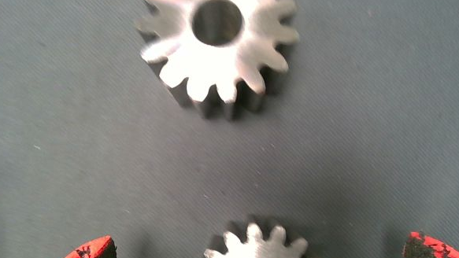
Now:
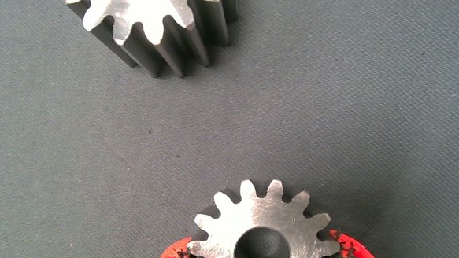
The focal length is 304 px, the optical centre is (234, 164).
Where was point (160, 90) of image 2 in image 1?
[208, 131]
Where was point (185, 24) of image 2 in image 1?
[255, 89]
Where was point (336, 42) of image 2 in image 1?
[368, 99]
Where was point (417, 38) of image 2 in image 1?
[436, 100]
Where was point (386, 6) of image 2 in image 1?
[411, 71]
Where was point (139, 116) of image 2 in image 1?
[187, 153]
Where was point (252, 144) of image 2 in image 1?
[290, 185]
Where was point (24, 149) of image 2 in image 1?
[72, 179]
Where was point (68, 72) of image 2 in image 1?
[119, 108]
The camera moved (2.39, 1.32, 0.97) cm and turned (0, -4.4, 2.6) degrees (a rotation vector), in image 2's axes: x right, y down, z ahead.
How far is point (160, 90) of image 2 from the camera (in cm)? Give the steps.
Same point in image 1: (208, 131)
Lens distortion: small
Without the rotation = (208, 131) rotated by (0, 4.4, -2.6) degrees = (230, 132)
Disparity in x = 230 - 160 = 70 px
Pixels from centre = 230 - 234 = -4 px
Depth = (focal length * move right - pixels from centre * move ahead) / disparity = (304 * 2.39 - (-4) * 0.97) / 70 = (726.56 - (-3.88)) / 70 = 730.44 / 70 = 10.4 cm
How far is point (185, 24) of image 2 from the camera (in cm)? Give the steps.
Same point in image 1: (255, 89)
Lens distortion: small
Without the rotation = (255, 89) rotated by (0, 4.4, -2.6) degrees = (275, 87)
Disparity in x = 275 - 185 = 90 px
Pixels from centre = 275 - 234 = 41 px
Depth = (focal length * move right - pixels from centre * move ahead) / disparity = (304 * 2.39 - 41 * 0.97) / 90 = (726.56 - 39.77) / 90 = 686.79 / 90 = 7.6 cm
